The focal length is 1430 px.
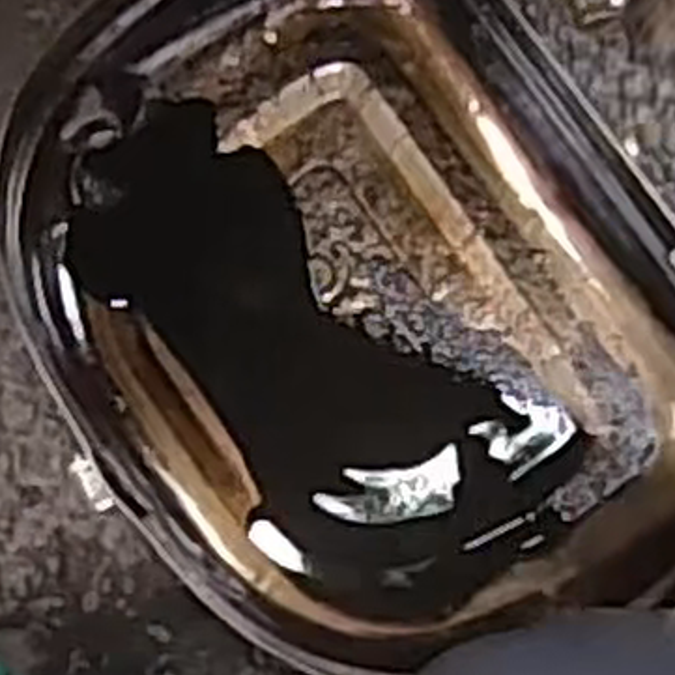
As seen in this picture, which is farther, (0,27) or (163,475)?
(0,27)

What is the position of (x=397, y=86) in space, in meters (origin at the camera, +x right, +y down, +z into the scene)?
(0.029, -0.121, 0.700)

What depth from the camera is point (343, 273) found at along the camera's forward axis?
694mm

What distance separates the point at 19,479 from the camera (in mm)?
672

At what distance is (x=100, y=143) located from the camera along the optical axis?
0.667m

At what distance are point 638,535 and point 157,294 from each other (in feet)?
0.831

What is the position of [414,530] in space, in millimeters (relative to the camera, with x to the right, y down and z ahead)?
(37, 92, 678)

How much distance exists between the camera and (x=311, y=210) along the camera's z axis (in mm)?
699

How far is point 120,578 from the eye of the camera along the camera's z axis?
2.190ft

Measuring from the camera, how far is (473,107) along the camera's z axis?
27.20 inches

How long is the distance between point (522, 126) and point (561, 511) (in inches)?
7.30

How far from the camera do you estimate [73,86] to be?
2.164 feet

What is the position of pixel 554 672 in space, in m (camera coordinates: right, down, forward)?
(0.062, 0.095, 0.399)

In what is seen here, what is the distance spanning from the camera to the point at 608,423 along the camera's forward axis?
682 millimetres

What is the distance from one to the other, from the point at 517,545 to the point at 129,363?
0.200 metres

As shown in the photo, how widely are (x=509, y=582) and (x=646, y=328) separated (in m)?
0.139

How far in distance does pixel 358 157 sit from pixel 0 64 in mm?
179

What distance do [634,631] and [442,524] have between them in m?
0.256

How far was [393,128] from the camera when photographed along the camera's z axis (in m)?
0.700
